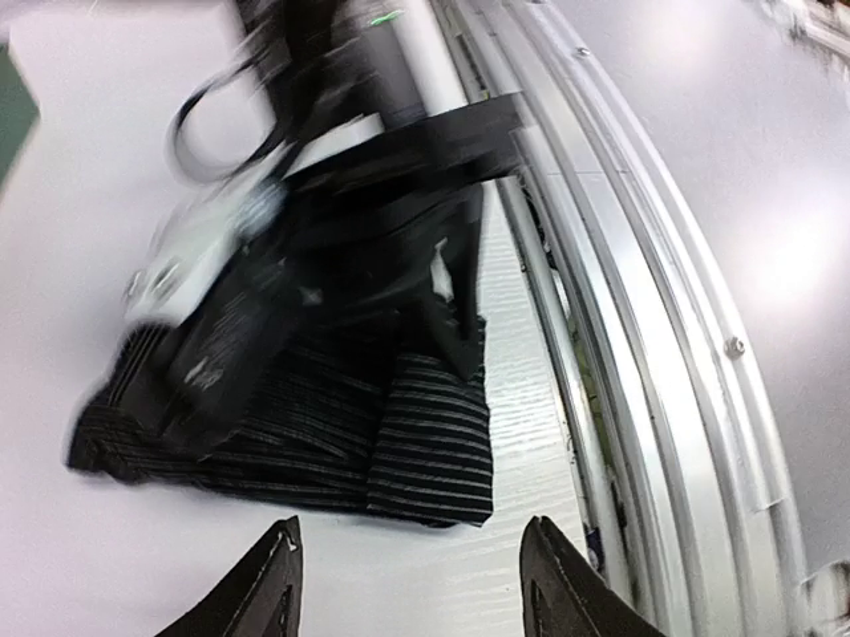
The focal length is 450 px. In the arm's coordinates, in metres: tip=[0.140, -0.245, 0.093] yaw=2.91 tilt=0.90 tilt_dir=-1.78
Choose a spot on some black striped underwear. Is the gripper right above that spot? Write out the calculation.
Black striped underwear: at (359, 424)
Spot straight below the gripper: (419, 531)
Error right in the image ≈ -0.025 m
Error up in the image ≈ 0.044 m
Image right, in the arm's axes = (cos(yaw), sin(yaw)) = (cos(2.91), sin(2.91)) = (-0.973, 0.230)
Image up, in the arm's axes = (-sin(yaw), cos(yaw)) = (-0.230, -0.973)
Move = error right × image right + error up × image up = -0.025 × (-0.973, 0.230) + 0.044 × (-0.230, -0.973) = (0.014, -0.049) m
Target = tip + move = (0.140, -0.245) + (0.014, -0.049) = (0.154, -0.294) m
Length of the move = √(0.014² + (-0.049)²) = 0.051 m
Lined up (within 0.02 m)? 0.051 ≥ 0.02, so no
